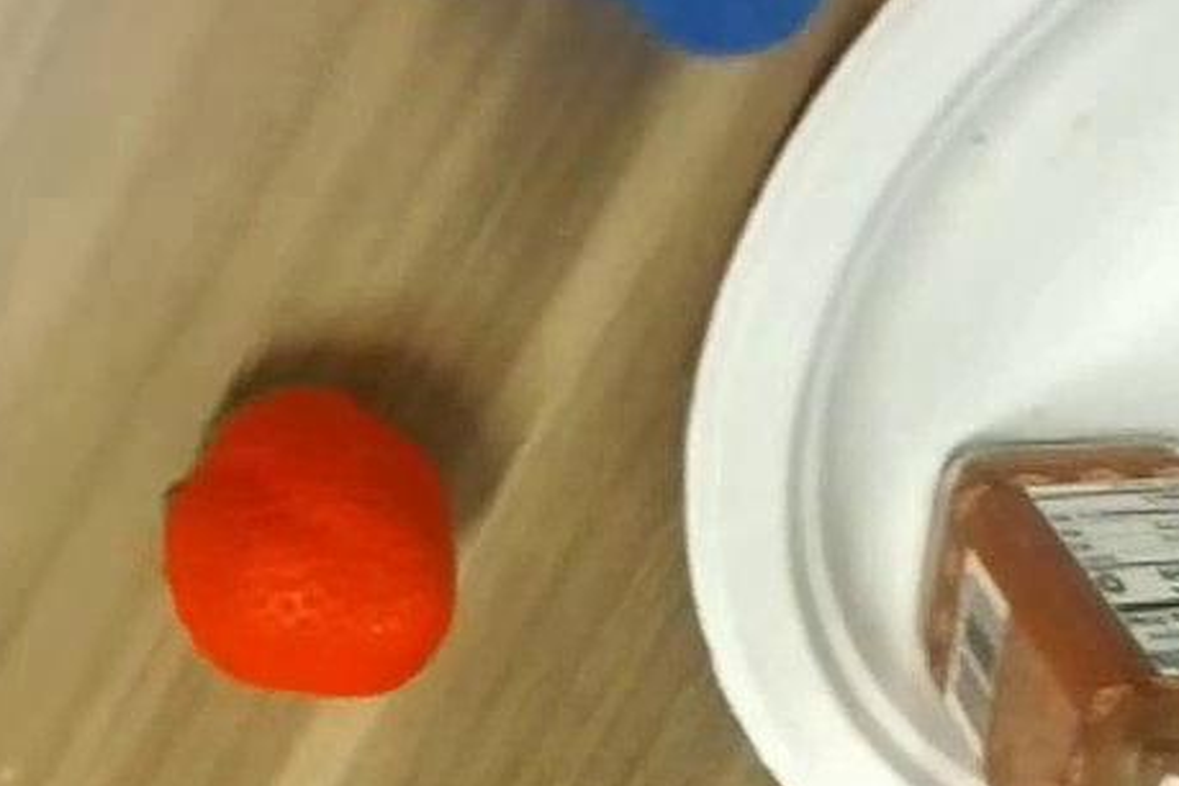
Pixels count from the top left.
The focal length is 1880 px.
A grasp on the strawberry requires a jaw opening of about 4.3 centimetres.
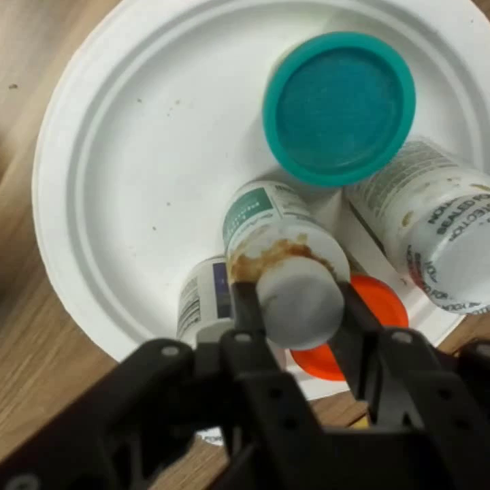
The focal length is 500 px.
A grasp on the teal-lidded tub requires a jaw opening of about 5.1 centimetres.
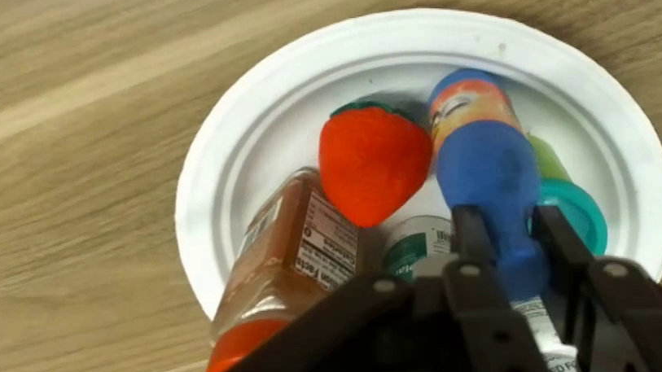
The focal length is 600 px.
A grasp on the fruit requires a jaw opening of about 4.3 centimetres.
